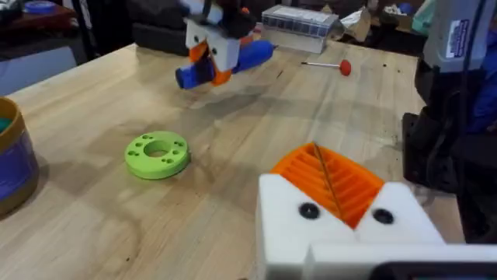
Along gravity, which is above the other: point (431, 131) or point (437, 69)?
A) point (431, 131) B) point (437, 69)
B
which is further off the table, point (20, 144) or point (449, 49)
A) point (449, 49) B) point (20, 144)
A
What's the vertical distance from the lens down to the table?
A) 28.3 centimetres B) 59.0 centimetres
A
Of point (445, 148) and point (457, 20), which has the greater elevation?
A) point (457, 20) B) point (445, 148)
A
